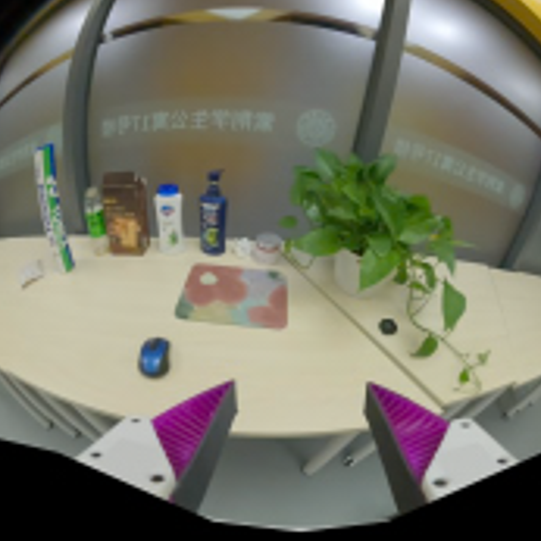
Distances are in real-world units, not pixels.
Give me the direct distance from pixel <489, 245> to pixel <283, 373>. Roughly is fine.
Roughly 1.20 m.

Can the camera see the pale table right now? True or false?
True

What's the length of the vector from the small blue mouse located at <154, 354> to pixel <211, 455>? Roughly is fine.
I get 0.41 m.

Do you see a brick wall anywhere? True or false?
False

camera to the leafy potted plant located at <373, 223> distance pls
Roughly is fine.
0.58 m, roughly.

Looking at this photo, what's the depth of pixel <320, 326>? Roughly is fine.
It's roughly 0.60 m from the lens.

